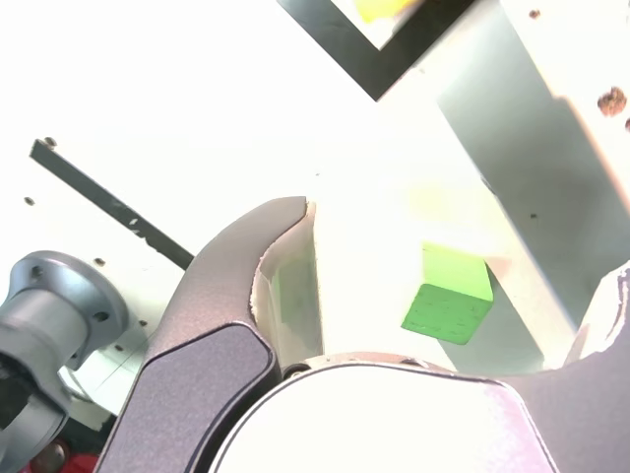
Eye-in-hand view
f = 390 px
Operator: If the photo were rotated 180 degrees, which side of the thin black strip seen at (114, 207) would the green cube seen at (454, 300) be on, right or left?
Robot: left
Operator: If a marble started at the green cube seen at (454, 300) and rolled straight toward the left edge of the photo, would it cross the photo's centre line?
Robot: yes
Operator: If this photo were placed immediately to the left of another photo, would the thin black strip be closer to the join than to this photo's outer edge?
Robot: no
